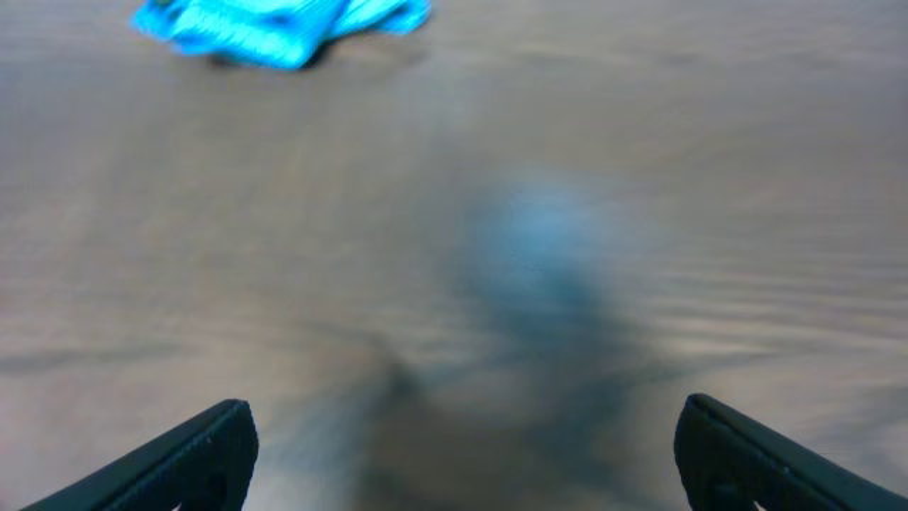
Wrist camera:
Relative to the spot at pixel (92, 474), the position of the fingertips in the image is higher.
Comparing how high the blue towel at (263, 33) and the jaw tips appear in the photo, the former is higher.
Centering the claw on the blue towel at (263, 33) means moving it 10.7 centimeters left and 7.2 centimeters up.
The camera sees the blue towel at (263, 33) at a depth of 25.3 centimeters.
